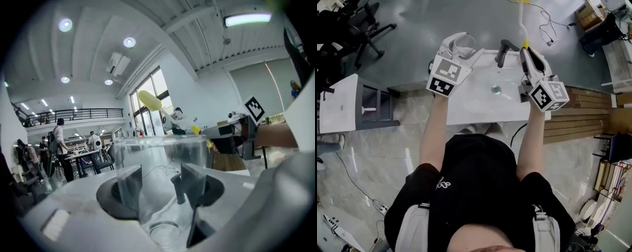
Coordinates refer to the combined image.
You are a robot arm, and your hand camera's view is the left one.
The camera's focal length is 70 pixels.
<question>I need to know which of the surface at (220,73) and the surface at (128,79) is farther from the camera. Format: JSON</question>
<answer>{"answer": "surface at (128,79)"}</answer>
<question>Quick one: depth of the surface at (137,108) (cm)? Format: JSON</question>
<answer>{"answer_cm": 497}</answer>
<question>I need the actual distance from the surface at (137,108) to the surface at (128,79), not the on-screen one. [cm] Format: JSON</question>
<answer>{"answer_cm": 201}</answer>
